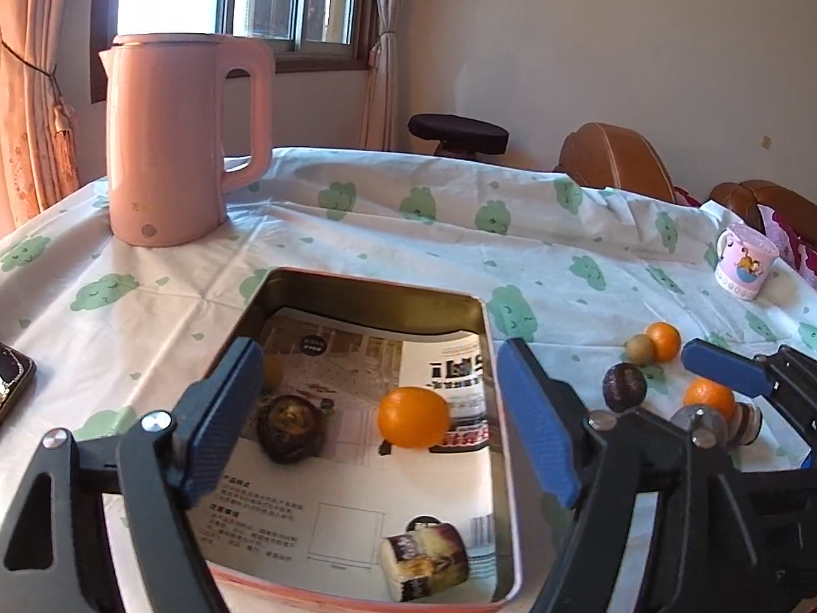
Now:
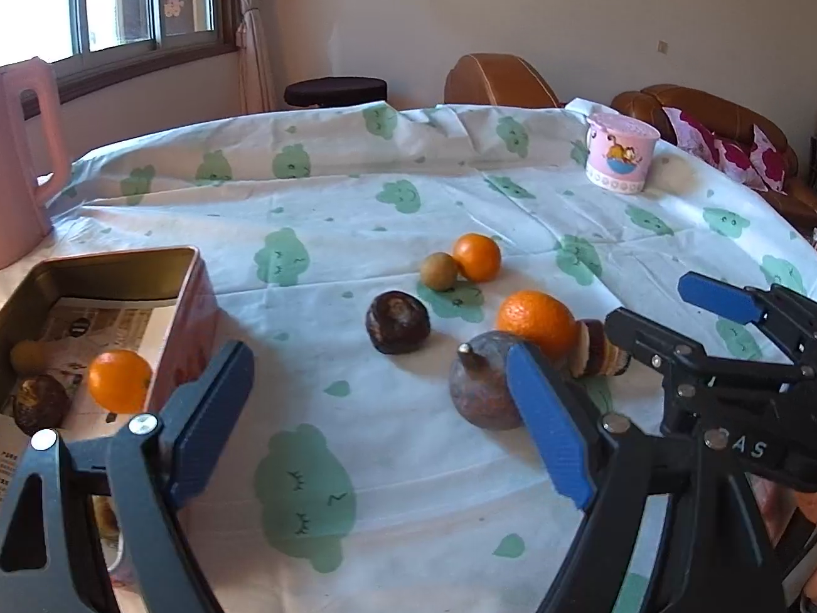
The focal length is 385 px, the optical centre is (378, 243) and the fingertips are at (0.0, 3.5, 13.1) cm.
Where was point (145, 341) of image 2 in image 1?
[403, 375]
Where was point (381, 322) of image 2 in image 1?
[620, 387]
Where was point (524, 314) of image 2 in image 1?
[710, 394]
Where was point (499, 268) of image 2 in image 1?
[677, 354]
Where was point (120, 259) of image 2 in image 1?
[390, 290]
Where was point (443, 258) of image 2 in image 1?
[648, 340]
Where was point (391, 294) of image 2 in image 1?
[625, 365]
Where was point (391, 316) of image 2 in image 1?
[626, 383]
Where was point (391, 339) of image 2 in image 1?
[625, 401]
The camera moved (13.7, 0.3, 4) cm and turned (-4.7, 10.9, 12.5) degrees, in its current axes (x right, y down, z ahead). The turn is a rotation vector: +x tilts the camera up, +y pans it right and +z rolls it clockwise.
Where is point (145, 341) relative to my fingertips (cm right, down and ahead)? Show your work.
In image 1: (403, 375)
Lens distortion: too large to triangulate
Estimated depth ~ 20.9 cm
Right of the camera ~ -15.1 cm
Down from the camera ~ 6.3 cm
Offset = (right, down, depth) - fingertips = (-15.1, 6.3, 20.9) - (0.0, 3.5, 13.1) = (-15.1, 2.8, 7.8) cm
Between the fingers? no
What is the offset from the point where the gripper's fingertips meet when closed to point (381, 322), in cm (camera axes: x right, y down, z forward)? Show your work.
In image 1: (620, 387)
Lens distortion: too large to triangulate
Estimated depth ~ 20.7 cm
Right of the camera = (x - centre x) * depth / focal length = (381 - 378) * 20.7 / 385 = 0.2 cm
Down from the camera = (y - centre y) * depth / focal length = (322 - 243) * 20.7 / 385 = 4.2 cm
Offset = (right, down, depth) - fingertips = (0.2, 4.2, 20.7) - (0.0, 3.5, 13.1) = (0.2, 0.7, 7.6) cm
Between the fingers? no
